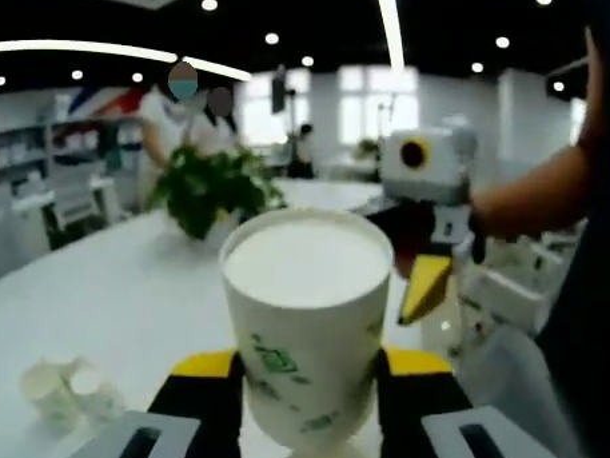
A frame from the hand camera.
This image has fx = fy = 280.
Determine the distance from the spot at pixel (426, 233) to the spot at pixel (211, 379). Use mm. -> about 212 mm
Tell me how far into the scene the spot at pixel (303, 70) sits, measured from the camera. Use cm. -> about 536.0 cm
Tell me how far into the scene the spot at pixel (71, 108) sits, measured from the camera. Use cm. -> about 347.0 cm
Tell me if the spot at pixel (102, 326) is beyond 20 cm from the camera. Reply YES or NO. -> YES
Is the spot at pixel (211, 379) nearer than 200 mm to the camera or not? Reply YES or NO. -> YES
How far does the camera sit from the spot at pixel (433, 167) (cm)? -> about 21.0 cm
